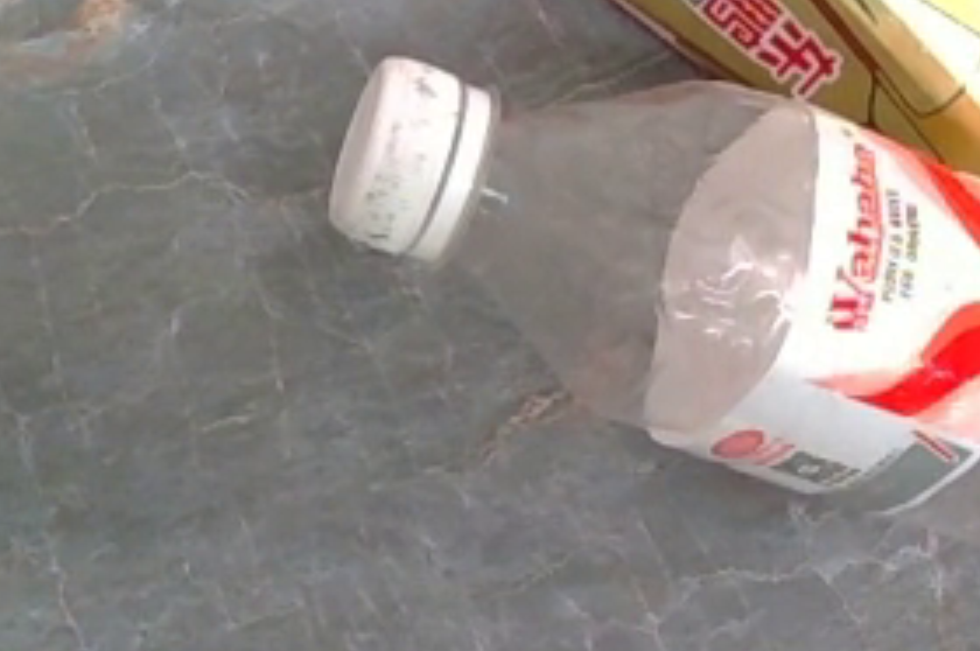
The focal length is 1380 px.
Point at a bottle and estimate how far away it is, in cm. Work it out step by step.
Location: (845, 320)
Edges: (801, 490), (921, 157)
Size in the image = sqrt((921 - 801)^2 + (490 - 157)^2) = 354 px
Physical size ≈ 6.5 cm
Depth = focal length * physical size / size in the image = 1380 * 6.5 / 354 = 25.3 cm
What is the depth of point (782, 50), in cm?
28.7
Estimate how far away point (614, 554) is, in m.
0.265
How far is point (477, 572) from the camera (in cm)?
25.0
